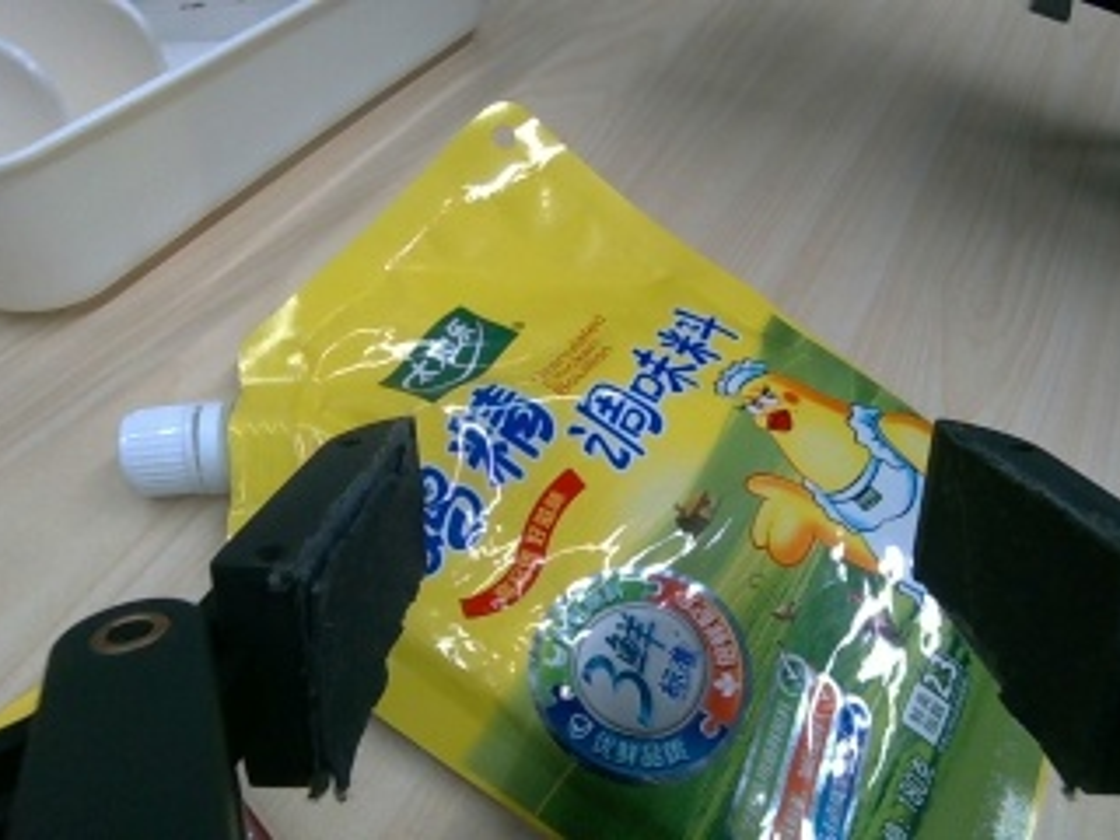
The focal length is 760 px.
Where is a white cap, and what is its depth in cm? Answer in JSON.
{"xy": [176, 435], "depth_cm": 16.2}
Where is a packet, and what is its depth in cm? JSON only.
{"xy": [684, 670], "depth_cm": 14.9}
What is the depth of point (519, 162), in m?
0.22
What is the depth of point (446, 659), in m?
0.15
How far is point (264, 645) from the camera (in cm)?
6.5
